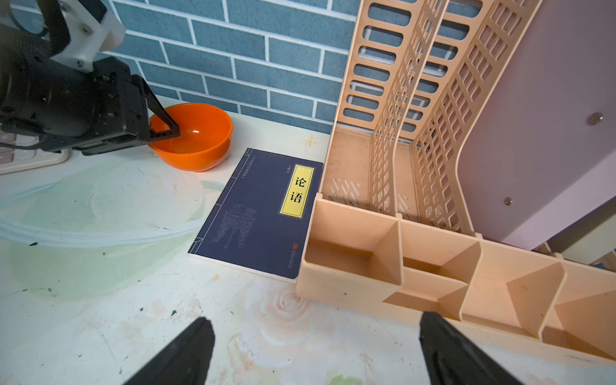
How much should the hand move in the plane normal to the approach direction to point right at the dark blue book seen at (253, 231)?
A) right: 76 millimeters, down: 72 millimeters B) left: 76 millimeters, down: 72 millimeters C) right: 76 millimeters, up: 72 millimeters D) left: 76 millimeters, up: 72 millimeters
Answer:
B
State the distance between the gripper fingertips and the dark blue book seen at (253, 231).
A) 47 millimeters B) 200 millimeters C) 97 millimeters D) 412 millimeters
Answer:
B
